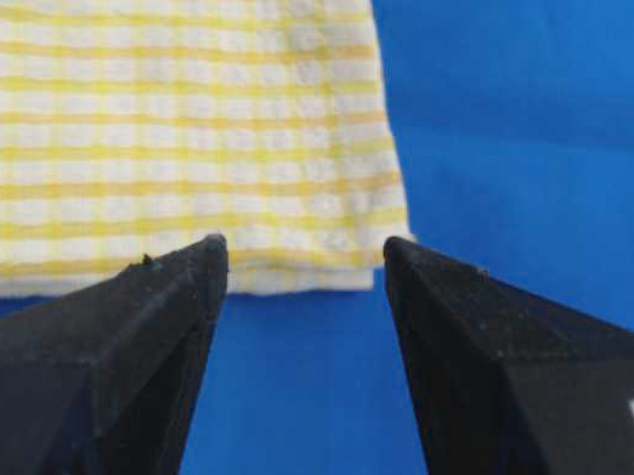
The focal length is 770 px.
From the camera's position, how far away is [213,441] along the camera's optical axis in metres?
0.24

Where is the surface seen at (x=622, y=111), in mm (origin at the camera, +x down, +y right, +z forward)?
(-52, 124, 316)

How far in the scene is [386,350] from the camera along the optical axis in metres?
0.27

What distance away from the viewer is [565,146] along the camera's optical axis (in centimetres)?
30.6

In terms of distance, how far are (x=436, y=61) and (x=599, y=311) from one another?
11.3 cm

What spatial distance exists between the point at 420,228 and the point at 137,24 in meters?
0.12

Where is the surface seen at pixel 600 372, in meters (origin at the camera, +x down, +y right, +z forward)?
(0.014, 0.029, 0.080)

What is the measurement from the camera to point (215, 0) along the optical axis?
28.2 cm

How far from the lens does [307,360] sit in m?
0.26

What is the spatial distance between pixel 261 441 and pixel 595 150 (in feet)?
0.57

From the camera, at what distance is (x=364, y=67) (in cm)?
28.3

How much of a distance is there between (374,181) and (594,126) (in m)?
0.10

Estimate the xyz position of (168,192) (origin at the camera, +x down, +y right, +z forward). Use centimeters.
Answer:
(-1.5, -4.9, 25.4)

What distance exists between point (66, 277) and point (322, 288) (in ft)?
0.28

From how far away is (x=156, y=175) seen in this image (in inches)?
10.06

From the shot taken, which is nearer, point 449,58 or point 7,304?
point 7,304

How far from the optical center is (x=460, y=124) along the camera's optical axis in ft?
0.98

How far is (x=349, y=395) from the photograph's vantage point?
0.847 ft

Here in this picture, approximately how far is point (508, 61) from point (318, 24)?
0.08 metres
